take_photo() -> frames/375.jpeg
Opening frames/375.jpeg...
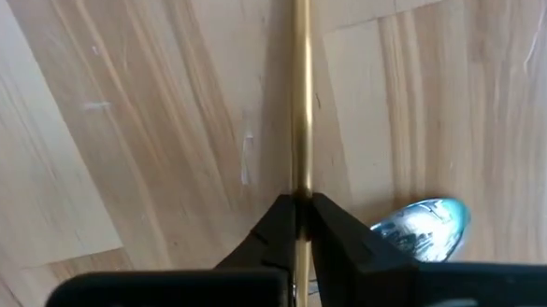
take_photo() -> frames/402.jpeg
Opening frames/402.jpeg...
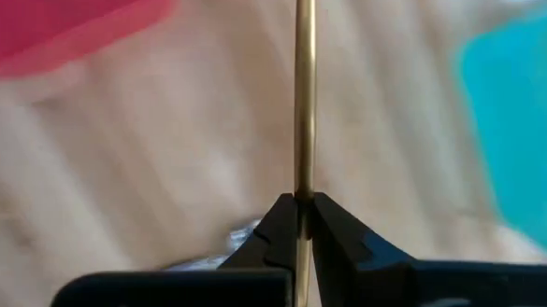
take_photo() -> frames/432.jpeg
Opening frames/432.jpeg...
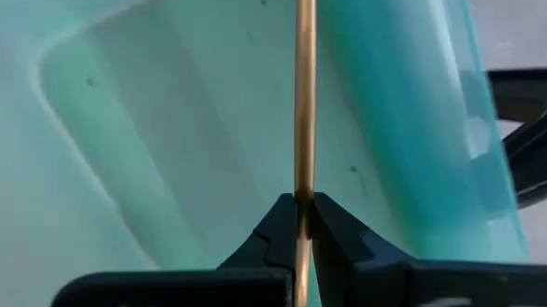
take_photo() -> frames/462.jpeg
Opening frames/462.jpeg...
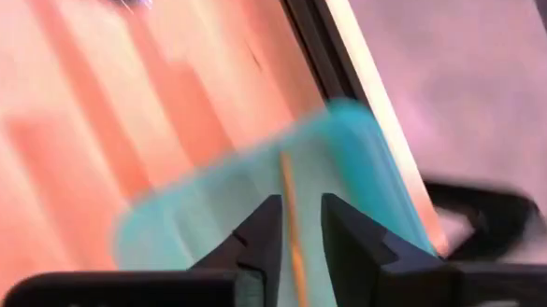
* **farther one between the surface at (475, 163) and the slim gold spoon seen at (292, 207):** the surface at (475, 163)
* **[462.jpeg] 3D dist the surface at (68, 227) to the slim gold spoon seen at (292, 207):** 13.8 centimeters
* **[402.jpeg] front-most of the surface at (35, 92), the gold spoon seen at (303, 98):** the gold spoon seen at (303, 98)
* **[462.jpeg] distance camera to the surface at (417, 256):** 6.2 centimeters
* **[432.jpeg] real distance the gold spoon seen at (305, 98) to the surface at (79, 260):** 11.8 centimeters
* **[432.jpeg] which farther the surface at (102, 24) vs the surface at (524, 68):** the surface at (524, 68)
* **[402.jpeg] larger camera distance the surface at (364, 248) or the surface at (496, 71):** the surface at (496, 71)
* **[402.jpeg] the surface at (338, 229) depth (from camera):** 7.5 centimeters
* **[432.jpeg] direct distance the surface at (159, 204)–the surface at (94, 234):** 3.0 centimeters
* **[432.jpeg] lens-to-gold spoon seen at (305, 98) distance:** 9.5 centimeters
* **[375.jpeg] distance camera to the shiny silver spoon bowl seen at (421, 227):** 10.3 centimeters
